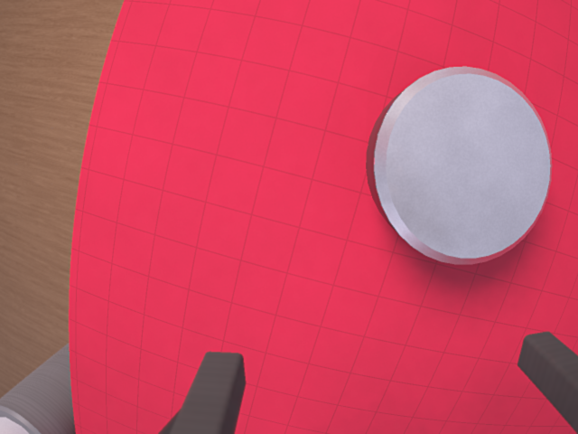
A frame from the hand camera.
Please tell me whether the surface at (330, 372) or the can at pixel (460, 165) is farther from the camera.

surface at (330, 372)

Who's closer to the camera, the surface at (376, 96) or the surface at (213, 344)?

surface at (376, 96)

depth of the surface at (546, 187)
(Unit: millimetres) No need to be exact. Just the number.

133

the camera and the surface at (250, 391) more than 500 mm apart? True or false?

False

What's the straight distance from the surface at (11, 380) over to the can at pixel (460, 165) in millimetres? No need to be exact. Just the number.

2126

